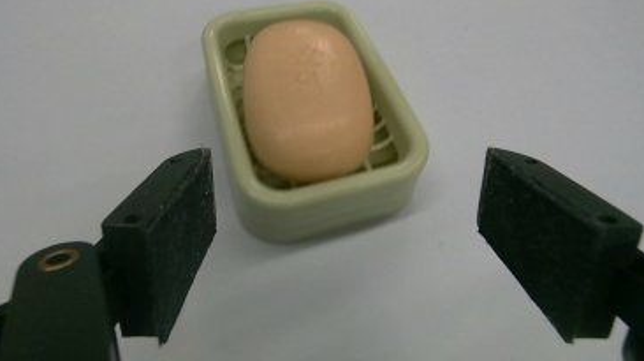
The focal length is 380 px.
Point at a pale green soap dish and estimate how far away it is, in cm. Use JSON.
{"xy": [289, 212], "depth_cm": 15.0}
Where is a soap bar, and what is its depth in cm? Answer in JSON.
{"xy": [307, 92], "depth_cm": 16.2}
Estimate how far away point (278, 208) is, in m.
0.147
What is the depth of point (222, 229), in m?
0.172
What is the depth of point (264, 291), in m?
0.158
